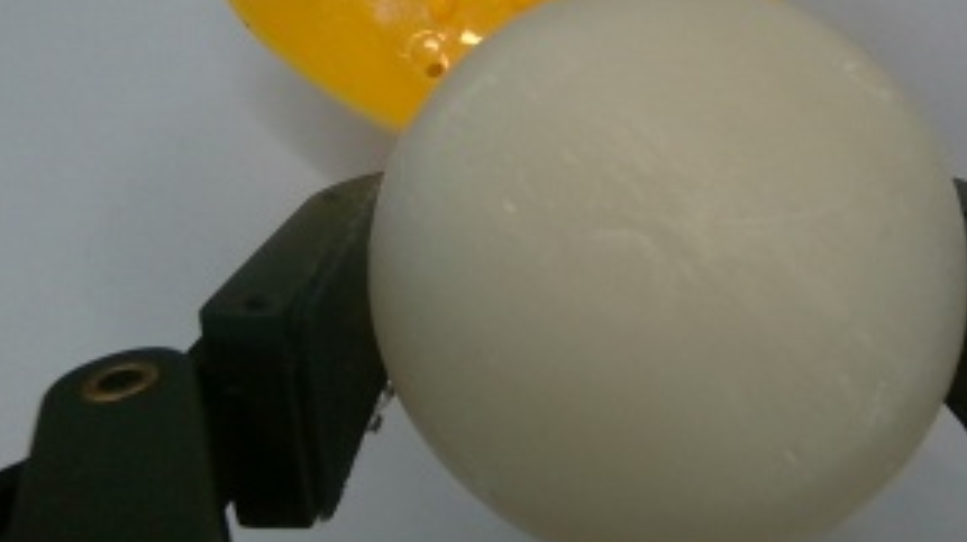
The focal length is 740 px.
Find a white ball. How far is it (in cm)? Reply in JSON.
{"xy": [668, 274], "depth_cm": 6.9}
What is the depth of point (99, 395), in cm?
6.2
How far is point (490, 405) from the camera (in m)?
0.07
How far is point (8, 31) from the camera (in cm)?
23.2
